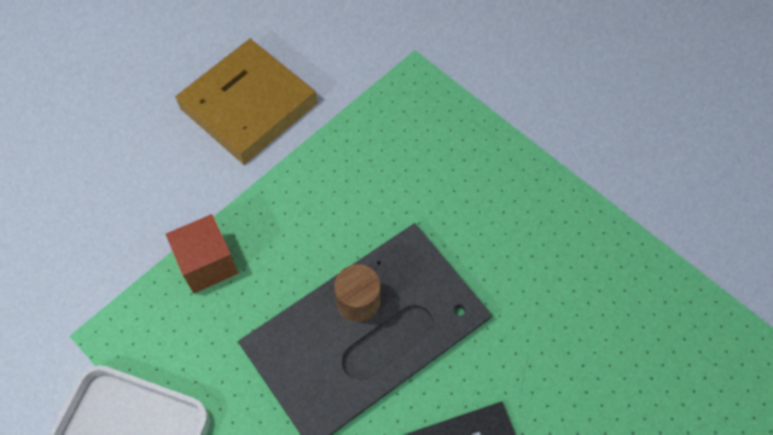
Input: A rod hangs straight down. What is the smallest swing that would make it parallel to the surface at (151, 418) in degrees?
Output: About 90°
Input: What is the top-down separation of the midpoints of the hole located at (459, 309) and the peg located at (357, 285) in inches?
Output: About 3.4 inches
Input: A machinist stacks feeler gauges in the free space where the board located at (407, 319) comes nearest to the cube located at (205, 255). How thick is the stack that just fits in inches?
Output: About 2.2 inches
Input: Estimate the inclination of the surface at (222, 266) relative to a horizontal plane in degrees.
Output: About 90°
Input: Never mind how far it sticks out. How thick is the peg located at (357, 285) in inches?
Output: About 1.5 inches
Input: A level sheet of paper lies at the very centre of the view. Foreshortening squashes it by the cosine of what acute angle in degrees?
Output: About 27°
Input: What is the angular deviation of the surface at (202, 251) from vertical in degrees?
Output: About 90°
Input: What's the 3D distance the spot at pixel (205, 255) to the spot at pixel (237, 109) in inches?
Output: About 6.5 inches
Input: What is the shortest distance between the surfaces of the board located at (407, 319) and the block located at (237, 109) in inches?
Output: About 5.8 inches
